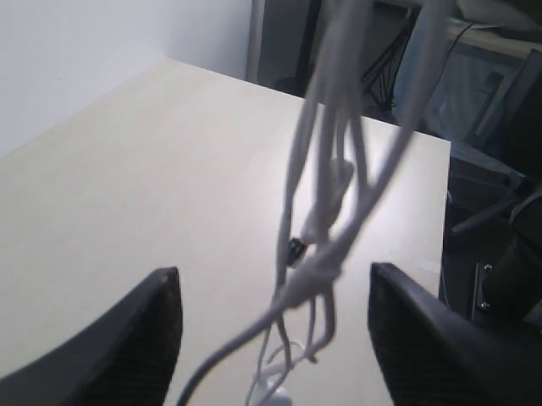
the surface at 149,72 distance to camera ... 97.4 cm
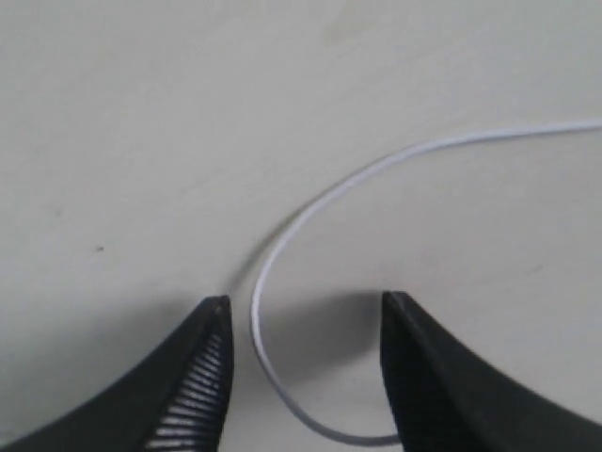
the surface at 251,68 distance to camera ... 10.5 cm
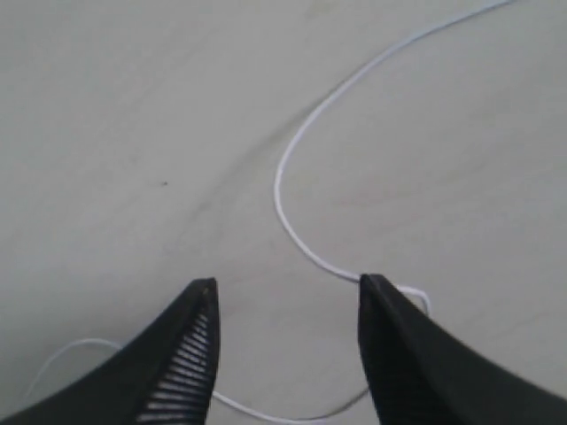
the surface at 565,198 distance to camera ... 14.8 cm
